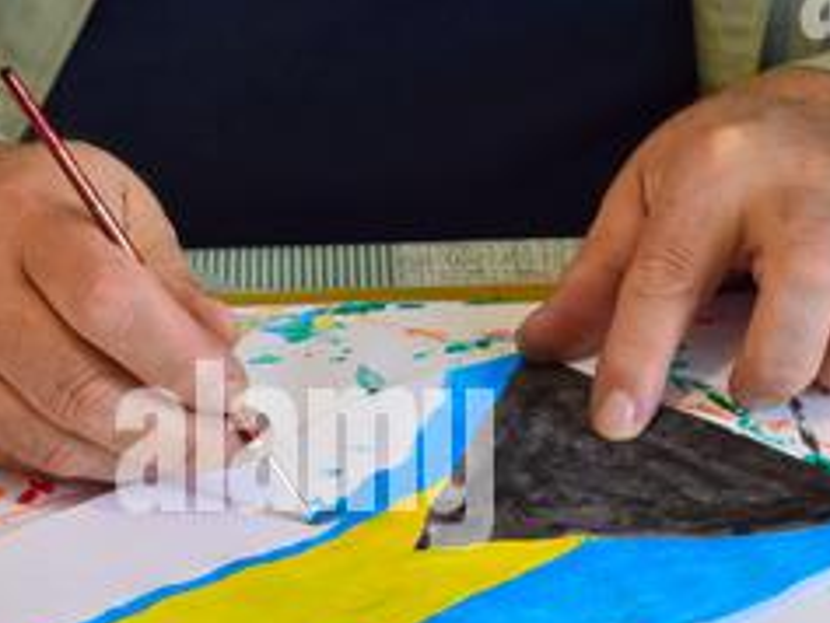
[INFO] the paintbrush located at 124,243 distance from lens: 83.9 centimetres
